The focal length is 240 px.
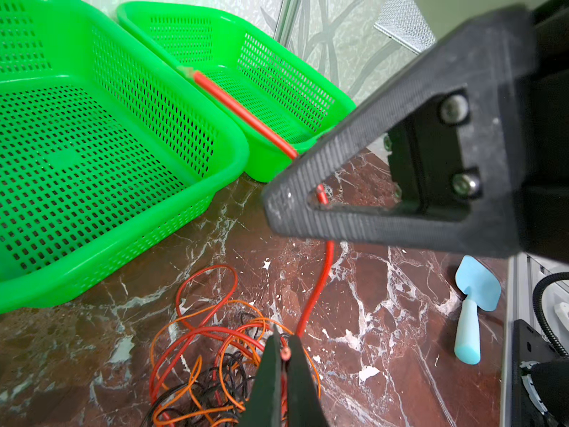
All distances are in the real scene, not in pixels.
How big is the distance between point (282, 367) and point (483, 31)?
109 millimetres

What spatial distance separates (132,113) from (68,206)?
0.527 feet

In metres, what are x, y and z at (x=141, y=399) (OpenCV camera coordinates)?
(-0.114, 0.138, 0.191)

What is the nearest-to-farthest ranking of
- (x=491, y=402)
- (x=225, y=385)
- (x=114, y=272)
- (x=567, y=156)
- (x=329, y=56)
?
(x=567, y=156)
(x=225, y=385)
(x=114, y=272)
(x=491, y=402)
(x=329, y=56)

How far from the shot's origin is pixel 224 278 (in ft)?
0.888

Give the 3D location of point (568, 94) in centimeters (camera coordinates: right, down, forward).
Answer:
(7.3, -2.8, 6.1)

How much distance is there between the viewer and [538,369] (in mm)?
303

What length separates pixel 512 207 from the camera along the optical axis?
7.0 centimetres

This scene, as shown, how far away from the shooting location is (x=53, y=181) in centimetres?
26.3

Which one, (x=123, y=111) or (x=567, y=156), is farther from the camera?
(x=123, y=111)

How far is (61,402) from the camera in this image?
17.6 centimetres

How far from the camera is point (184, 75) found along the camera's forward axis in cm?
30.3

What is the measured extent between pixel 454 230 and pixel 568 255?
2.7 cm

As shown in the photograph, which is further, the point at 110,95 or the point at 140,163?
the point at 110,95

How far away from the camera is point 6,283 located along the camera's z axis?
0.424 feet

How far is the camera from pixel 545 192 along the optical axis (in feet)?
0.216

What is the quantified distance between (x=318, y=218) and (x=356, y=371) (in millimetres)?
248
